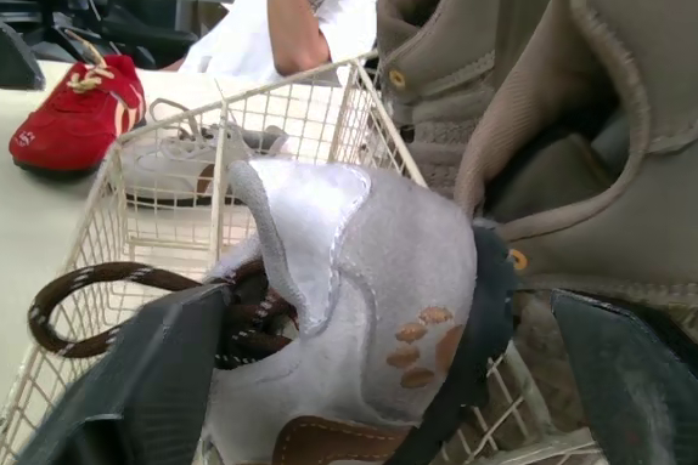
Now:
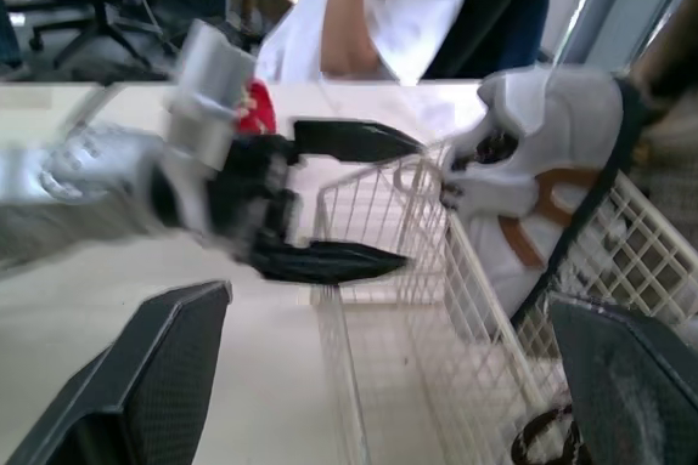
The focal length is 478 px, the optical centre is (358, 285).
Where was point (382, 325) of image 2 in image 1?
hidden
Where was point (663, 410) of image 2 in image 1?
on the gripper
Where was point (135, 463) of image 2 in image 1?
on the gripper
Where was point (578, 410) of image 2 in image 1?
on the gripper
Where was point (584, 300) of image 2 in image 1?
on the gripper
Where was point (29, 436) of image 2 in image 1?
on the gripper
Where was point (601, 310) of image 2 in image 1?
on the gripper
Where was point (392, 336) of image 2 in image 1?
hidden
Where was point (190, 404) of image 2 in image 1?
on the gripper
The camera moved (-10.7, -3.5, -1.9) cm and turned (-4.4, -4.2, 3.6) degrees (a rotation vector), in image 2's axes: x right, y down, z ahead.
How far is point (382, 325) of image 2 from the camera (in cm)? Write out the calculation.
Same point in image 1: hidden, so can't triangulate
Depth by eye ~ 35.8 cm
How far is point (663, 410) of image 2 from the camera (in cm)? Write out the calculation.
Same point in image 1: it moves with the camera, so can't triangulate
Depth by eye ~ 6.6 cm
